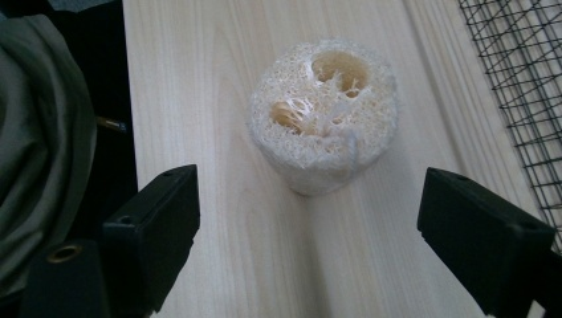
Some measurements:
How much jaw opening does the pale round loofah sponge @ column 322, row 114 require? Approx. 2.3 in.
